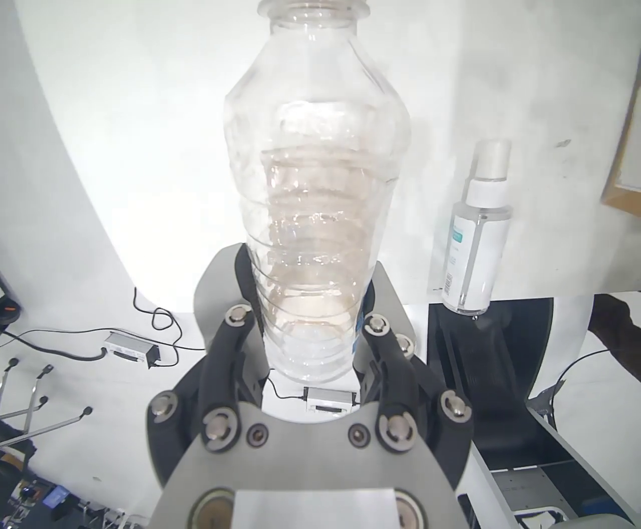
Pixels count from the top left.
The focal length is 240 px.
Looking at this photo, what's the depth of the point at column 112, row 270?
Along the camera's viewing axis, the point at column 112, row 270 is 103.4 cm out.
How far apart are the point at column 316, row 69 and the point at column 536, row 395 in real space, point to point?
distance from the point at column 316, row 69 to the point at column 536, row 395 is roughly 100.4 cm
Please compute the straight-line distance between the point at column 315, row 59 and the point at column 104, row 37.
The distance from the point at column 315, row 59 to the point at column 104, row 37 is 22.9 cm.
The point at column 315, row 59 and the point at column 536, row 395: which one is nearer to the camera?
Of the point at column 315, row 59 and the point at column 536, row 395, nearest the camera position is the point at column 315, row 59.
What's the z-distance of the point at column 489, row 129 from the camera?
The camera sees the point at column 489, row 129 at a depth of 17.2 cm.
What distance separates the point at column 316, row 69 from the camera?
In this image, the depth of the point at column 316, row 69 is roughly 6.2 cm.
